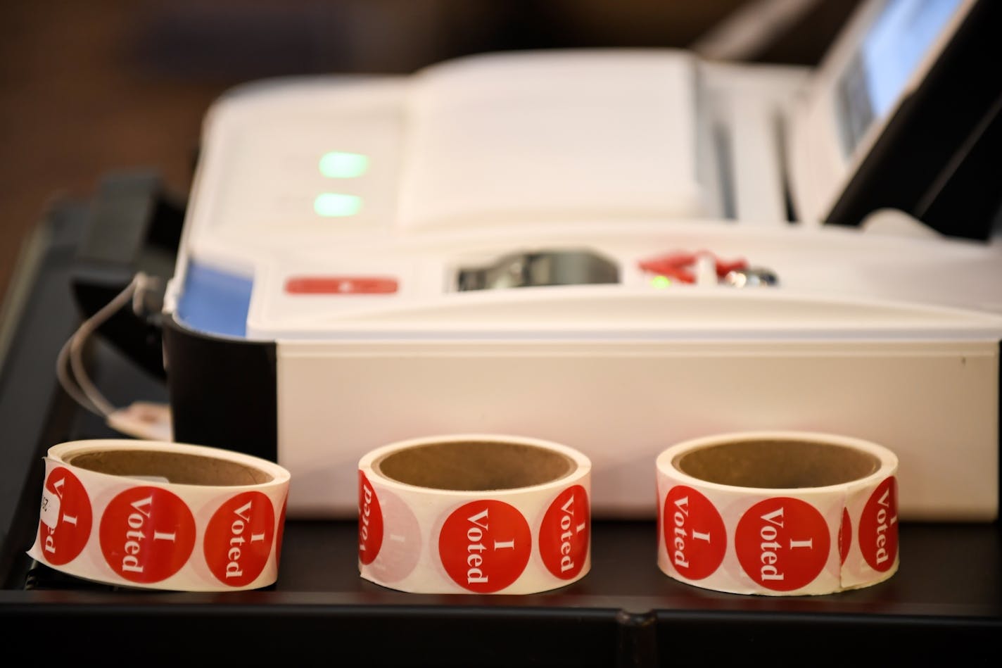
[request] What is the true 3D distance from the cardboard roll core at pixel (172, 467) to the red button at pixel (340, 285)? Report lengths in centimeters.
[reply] Roughly 12.3 cm in a straight line.
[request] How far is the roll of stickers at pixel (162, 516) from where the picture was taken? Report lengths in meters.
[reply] That's 0.715 m.
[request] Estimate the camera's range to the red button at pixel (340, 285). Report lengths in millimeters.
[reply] The camera is 841 mm from the red button at pixel (340, 285).
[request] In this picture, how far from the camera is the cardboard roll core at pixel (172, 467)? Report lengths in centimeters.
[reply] It's about 76.9 cm away.
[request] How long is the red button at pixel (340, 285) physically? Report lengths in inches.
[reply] Approximately 1.9 in.
